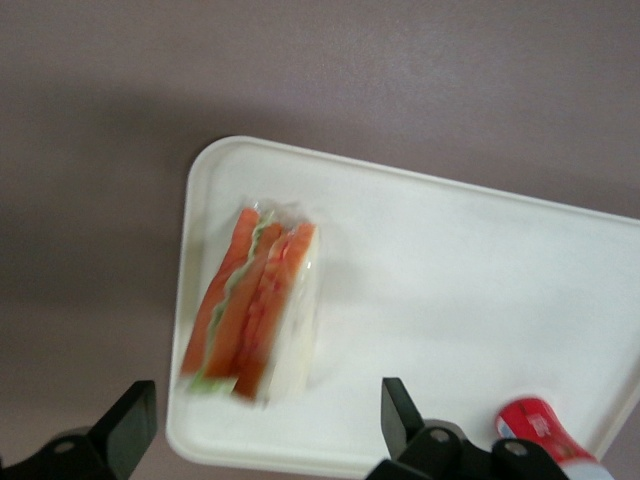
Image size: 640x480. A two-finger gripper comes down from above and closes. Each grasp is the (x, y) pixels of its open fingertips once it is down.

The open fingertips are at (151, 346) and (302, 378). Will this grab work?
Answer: Yes

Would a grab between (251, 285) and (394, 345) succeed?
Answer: No

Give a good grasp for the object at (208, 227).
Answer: [[160, 353], [314, 328]]

